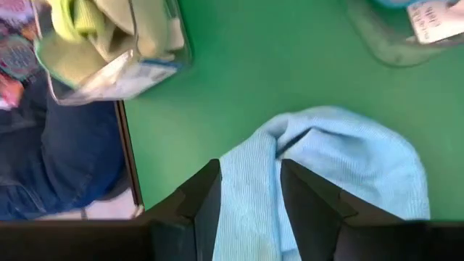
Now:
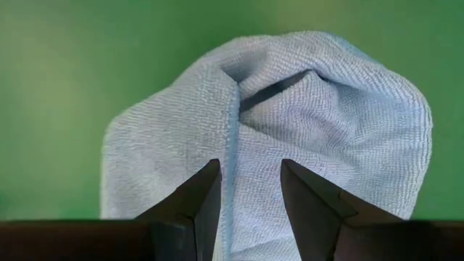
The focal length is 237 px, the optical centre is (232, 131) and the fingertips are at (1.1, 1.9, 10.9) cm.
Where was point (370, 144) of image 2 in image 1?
[379, 174]
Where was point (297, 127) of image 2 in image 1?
[313, 161]
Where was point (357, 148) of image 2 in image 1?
[372, 178]
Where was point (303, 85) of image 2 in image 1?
[309, 136]
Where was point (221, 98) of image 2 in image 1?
[265, 147]
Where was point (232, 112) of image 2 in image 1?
[271, 155]
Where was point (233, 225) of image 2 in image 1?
[280, 229]
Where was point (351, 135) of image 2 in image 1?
[361, 169]
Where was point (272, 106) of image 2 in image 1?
[294, 149]
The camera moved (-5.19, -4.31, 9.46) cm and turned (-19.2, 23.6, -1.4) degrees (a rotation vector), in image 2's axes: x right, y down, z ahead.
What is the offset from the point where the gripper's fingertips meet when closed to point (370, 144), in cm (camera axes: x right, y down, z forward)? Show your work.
Match in image 1: (379, 174)
Lens distortion: small
Corrected for the turn = (379, 174) rotated by (19.2, -23.6, 1.4) degrees = (265, 94)
Parallax in x = 265 − 370 = -105 px
Pixels from centre = 265 − 232 = 33 px
Depth = (focal length × move right − pixels from centre × move ahead) / parallax = (237 × (-5.19) − 33 × 9.46) / (-105) = (-1230.03 − 312.18) / (-105) = -1542.21 / (-105) = 14.7 cm
Right of the camera = (x − centre x) × depth / focal length = (370 − 232) × 14.7 / 237 = 8.6 cm
Down from the camera = (y − centre y) × depth / focal length = (144 − 131) × 14.7 / 237 = 0.8 cm
Offset = (right, down, depth) − fingertips = (8.6, 0.8, 14.7) − (1.1, 1.9, 10.9) = (7.5, -1.1, 3.8) cm
Between the fingers? no
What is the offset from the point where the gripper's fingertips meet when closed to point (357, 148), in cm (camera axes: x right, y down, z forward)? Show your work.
Match in image 1: (372, 178)
Lens distortion: small
Corrected for the turn = (372, 178) rotated by (19.2, -23.6, 1.4) degrees = (260, 98)
Parallax in x = 260 − 357 = -97 px
Pixels from centre = 260 − 232 = 28 px
Depth = (focal length × move right − pixels from centre × move ahead) / parallax = (237 × (-5.19) − 28 × 9.46) / (-97) = (-1230.03 − 264.88) / (-97) = -1494.91 / (-97) = 15.4 cm
Right of the camera = (x − centre x) × depth / focal length = (357 − 232) × 15.4 / 237 = 8.1 cm
Down from the camera = (y − centre y) × depth / focal length = (148 − 131) × 15.4 / 237 = 1.1 cm
Offset = (right, down, depth) − fingertips = (8.1, 1.1, 15.4) − (1.1, 1.9, 10.9) = (7.0, -0.8, 4.5) cm
Between the fingers? no
